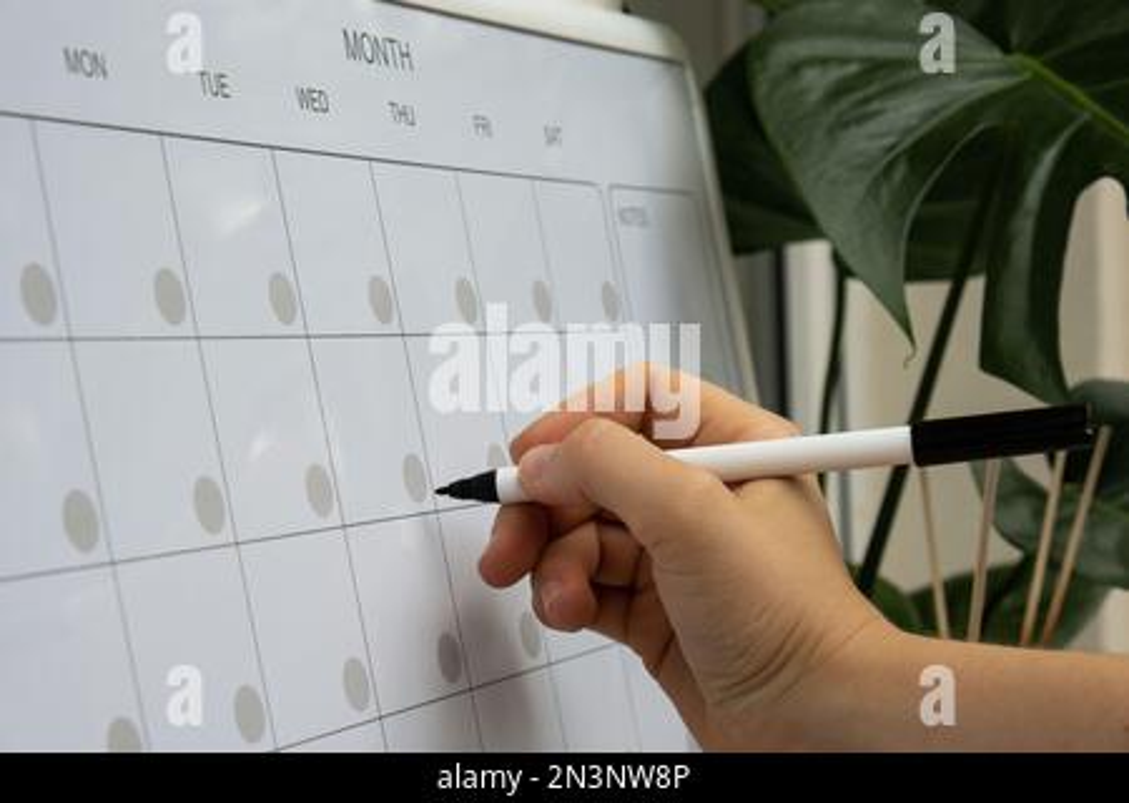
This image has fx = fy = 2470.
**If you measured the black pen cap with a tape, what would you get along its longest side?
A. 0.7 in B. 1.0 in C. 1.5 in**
C. 1.5 in

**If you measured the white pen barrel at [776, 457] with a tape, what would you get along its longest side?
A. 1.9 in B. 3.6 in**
B. 3.6 in

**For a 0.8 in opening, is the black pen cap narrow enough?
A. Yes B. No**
A. Yes

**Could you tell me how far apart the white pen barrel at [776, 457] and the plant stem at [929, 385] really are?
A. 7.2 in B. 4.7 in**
A. 7.2 in

